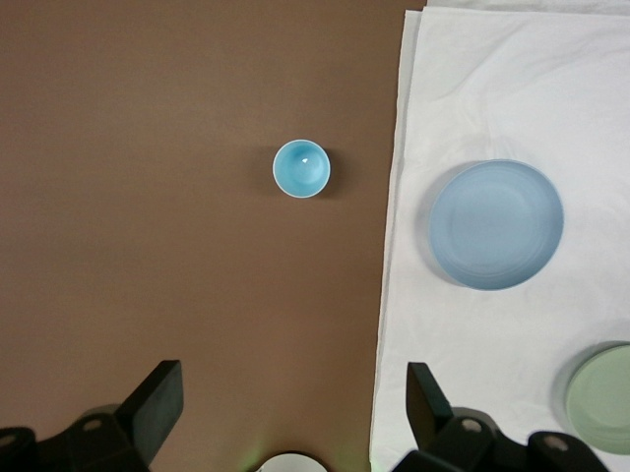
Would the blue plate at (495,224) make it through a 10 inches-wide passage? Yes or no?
Yes
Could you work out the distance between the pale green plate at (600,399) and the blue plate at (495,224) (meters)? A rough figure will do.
~0.35 meters
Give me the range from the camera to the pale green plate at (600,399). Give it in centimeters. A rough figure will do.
Roughly 63 centimeters from the viewpoint.
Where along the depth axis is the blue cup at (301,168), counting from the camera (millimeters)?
Roughly 578 millimeters from the viewpoint.
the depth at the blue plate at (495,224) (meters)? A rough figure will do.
0.58 meters, roughly.
